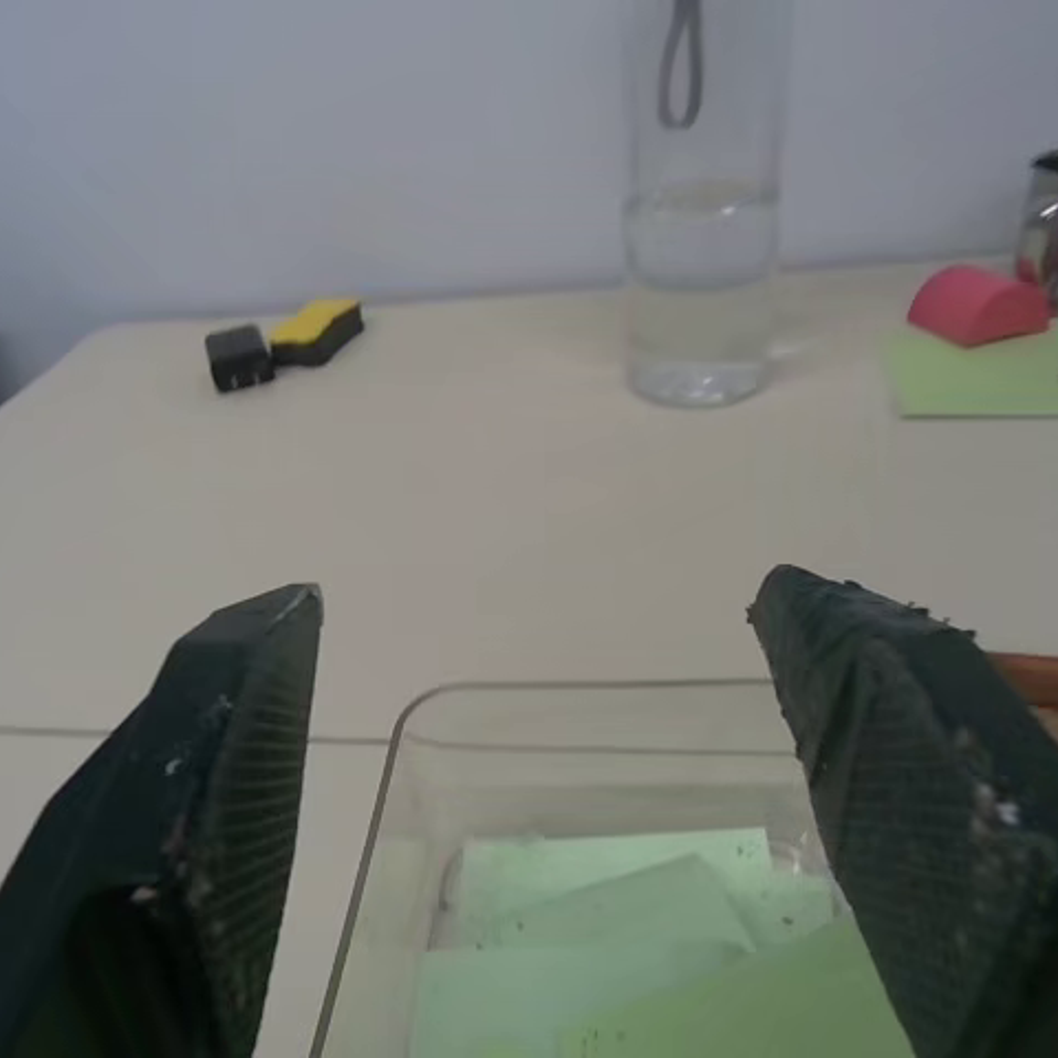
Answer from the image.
How wide should I open the fingers to get around the red pushpin at (970, 307)? Give it in m. Roughly is fine.
~0.04 meters
What's the spatial distance between the red pushpin at (970, 307) and the green note at (1006, 380)? Give it in m. Roughly is fine.
~0.05 meters
